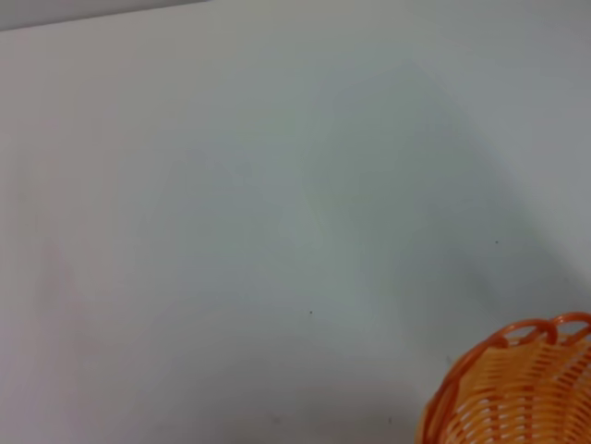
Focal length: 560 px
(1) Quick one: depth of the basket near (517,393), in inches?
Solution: 10.6 inches
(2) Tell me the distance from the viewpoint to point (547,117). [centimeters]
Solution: 42.3 centimeters
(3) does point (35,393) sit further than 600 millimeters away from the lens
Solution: nope
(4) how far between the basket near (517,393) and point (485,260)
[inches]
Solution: 4.3 inches
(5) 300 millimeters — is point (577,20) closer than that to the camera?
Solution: nope
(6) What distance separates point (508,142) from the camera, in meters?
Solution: 0.408 meters
